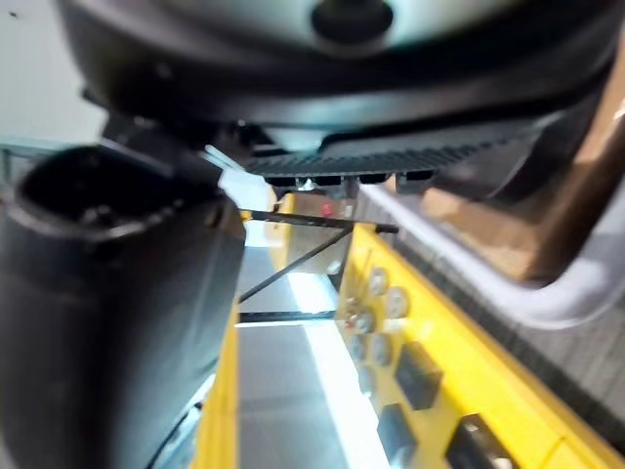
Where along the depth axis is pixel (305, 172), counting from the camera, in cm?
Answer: 7.5 cm.
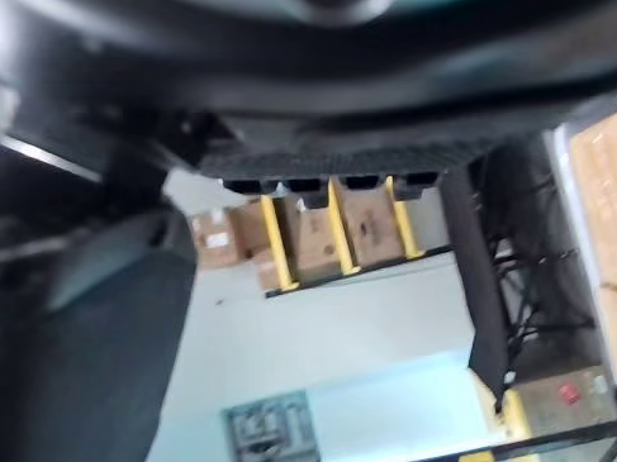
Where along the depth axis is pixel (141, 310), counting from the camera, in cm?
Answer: 6.7 cm.
